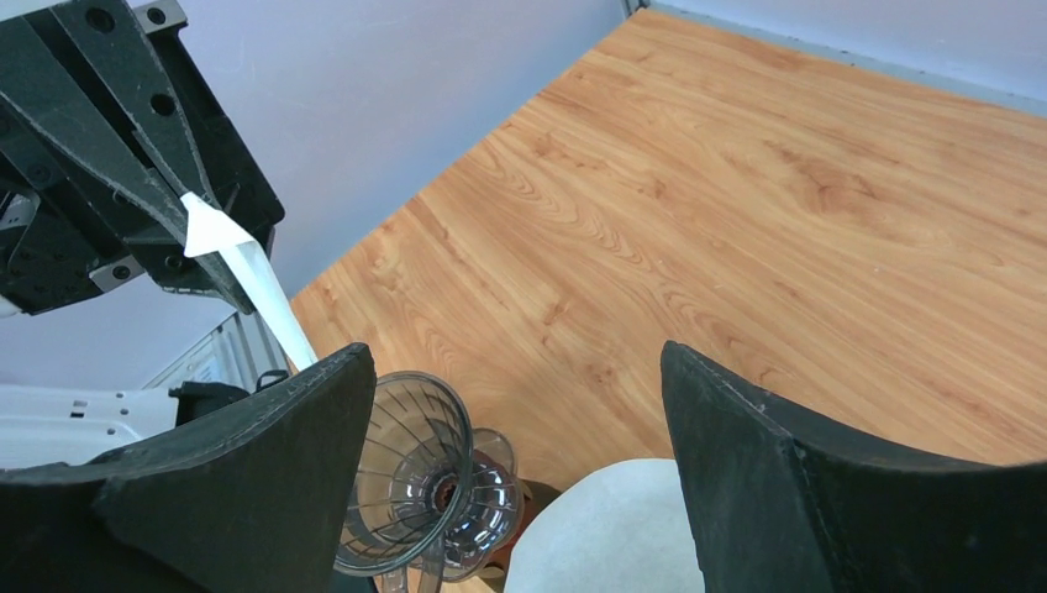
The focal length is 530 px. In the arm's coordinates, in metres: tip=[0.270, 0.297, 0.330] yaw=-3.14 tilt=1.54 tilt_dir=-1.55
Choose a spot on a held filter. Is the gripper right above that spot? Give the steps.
Held filter: pixel (252, 282)
Going straight down, the gripper lands at: (674, 566)
Error right in the picture ≈ -0.072 m
Error up in the picture ≈ 0.027 m
Picture right, in the arm's axes = (cos(yaw), sin(yaw)) = (cos(-3.14), sin(-3.14)) = (-1.000, -0.002)
Picture up, in the arm's axes = (-sin(yaw), cos(yaw)) = (0.002, -1.000)
Move = error right · picture right + error up · picture up = -0.072 · (-1.000, -0.002) + 0.027 · (0.002, -1.000) = (0.072, -0.027) m
Goal = tip + move = (0.270, 0.297) + (0.072, -0.027) = (0.342, 0.270) m
Length of the move = √(0.072² + (-0.027)²) = 0.077 m
Lined up (within 0.02 m)? 0.077 ≥ 0.02, so no
